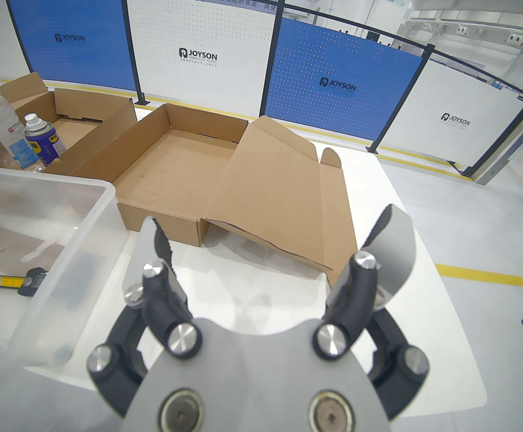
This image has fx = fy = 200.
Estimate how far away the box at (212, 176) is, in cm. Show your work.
Real size: about 48.3 cm
Edges: (104, 147), (350, 214)
Apparent size = sqrt((350 - 104)^2 + (214 - 147)^2) = 255 px
Distance = focal length * real size / apparent size = 200 * 48.3 / 255 = 37.9 cm
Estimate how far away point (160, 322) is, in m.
0.065
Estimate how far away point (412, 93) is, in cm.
198.1
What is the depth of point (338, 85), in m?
2.046
